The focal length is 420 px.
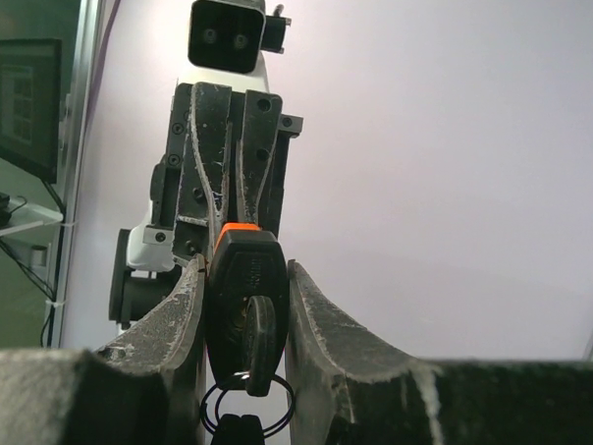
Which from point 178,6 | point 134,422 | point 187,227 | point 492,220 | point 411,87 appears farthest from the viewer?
point 492,220

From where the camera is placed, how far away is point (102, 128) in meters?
0.711

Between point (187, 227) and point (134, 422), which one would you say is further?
point (187, 227)

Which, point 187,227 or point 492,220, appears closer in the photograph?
point 187,227

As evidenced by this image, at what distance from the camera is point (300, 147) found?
2.444 ft

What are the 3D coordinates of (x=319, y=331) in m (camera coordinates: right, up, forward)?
(0.005, -0.022, 0.087)

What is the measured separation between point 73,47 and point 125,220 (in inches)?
12.07

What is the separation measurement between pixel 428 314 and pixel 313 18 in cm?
56.9

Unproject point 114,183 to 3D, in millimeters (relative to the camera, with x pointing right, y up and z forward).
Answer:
(-327, 71, 733)

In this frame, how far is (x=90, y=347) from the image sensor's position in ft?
2.627

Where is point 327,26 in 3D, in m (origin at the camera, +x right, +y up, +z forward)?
(0.050, 0.324, 0.703)

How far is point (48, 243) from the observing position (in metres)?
0.734

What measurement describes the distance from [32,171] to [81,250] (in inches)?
7.54

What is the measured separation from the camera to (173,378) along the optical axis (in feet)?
0.194

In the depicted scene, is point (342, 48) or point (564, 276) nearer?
point (342, 48)

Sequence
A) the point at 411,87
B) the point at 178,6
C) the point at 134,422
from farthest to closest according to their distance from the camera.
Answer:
the point at 411,87 → the point at 178,6 → the point at 134,422

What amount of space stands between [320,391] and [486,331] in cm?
86.3

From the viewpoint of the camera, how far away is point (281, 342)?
0.379 ft

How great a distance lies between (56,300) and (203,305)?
2.592 feet

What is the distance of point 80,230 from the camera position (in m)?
0.749

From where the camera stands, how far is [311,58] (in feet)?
2.340

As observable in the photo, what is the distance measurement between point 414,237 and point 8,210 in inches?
28.15

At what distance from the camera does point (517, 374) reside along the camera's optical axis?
3.6cm
